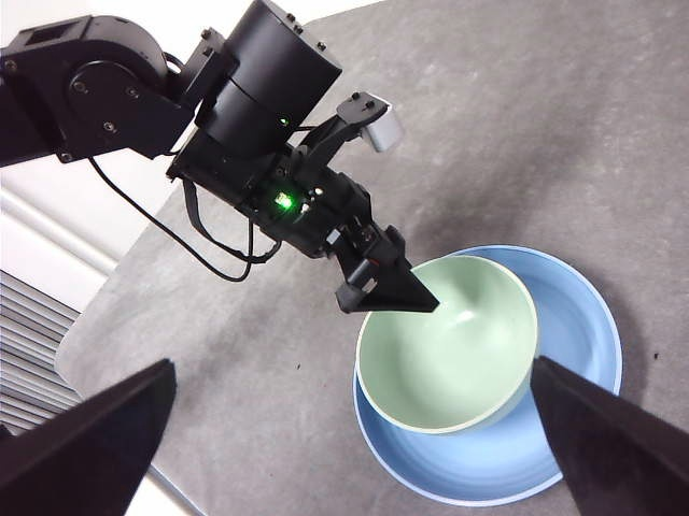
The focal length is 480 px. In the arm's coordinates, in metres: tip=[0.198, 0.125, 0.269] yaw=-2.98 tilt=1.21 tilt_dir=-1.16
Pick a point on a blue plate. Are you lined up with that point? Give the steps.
Blue plate: at (496, 464)
Where the gripper would land if it went straight down: below the image
Offset right in the image ~ -0.040 m
Offset up in the image ~ 0.062 m
Image right, in the arm's axes = (cos(yaw), sin(yaw)) = (cos(-2.98), sin(-2.98)) = (-0.987, -0.161)
Image up, in the arm's axes = (-sin(yaw), cos(yaw)) = (0.161, -0.987)
Move = offset right * image right + offset up * image up = -0.040 * (-0.987, -0.161) + 0.062 * (0.161, -0.987) = (0.049, -0.055) m
Target = tip + move = (0.198, 0.125) + (0.049, -0.055) = (0.247, 0.070) m
Distance to move = sqrt(0.049**2 + (-0.055)**2) = 0.074 m
Lined up (within 0.02 m)? 0.074 >= 0.02, so no
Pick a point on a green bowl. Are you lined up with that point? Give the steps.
Green bowl: at (448, 370)
Where the gripper would land if it went straight down: below the image
Offset right in the image ~ -0.060 m
Offset up in the image ~ 0.134 m
Image right, in the arm's axes = (cos(yaw), sin(yaw)) = (cos(-2.98), sin(-2.98)) = (-0.987, -0.161)
Image up, in the arm's axes = (-sin(yaw), cos(yaw)) = (0.161, -0.987)
Move = offset right * image right + offset up * image up = -0.060 * (-0.987, -0.161) + 0.134 * (0.161, -0.987) = (0.081, -0.123) m
Target = tip + move = (0.198, 0.125) + (0.081, -0.123) = (0.279, 0.002) m
Distance to move = sqrt(0.081**2 + (-0.123)**2) = 0.147 m
Lined up (within 0.02 m)? 0.147 >= 0.02, so no
